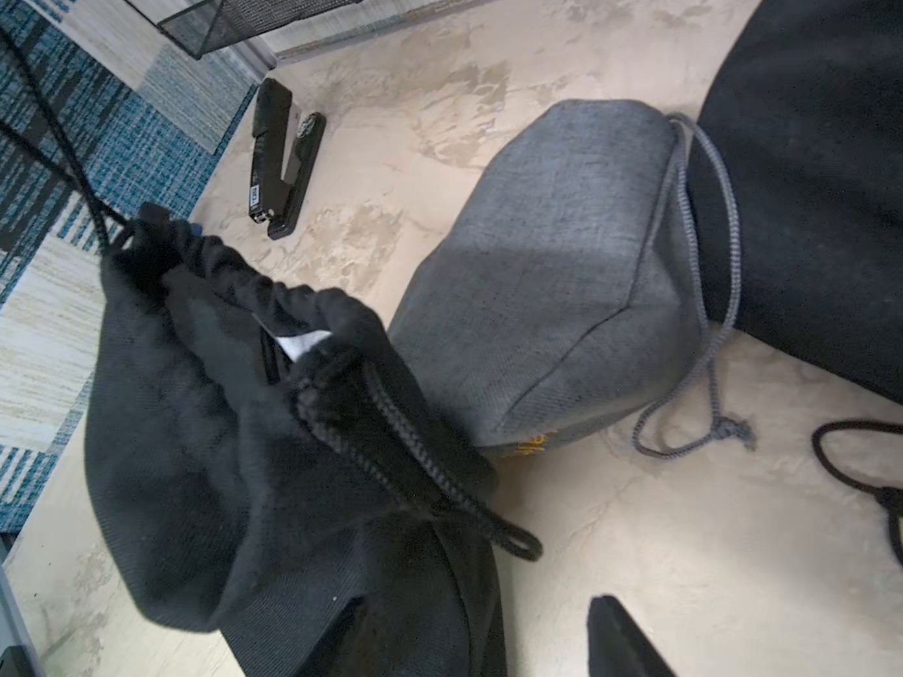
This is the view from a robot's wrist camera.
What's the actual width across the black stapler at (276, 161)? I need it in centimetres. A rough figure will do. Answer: It's about 6 cm across.
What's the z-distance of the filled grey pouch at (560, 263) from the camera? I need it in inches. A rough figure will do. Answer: Depth: 8 in.
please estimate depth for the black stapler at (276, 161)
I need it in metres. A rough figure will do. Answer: Looks like 0.46 m.
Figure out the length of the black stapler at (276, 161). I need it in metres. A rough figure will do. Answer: 0.16 m or so.
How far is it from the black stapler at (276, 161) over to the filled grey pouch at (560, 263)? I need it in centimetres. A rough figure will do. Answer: ~39 cm
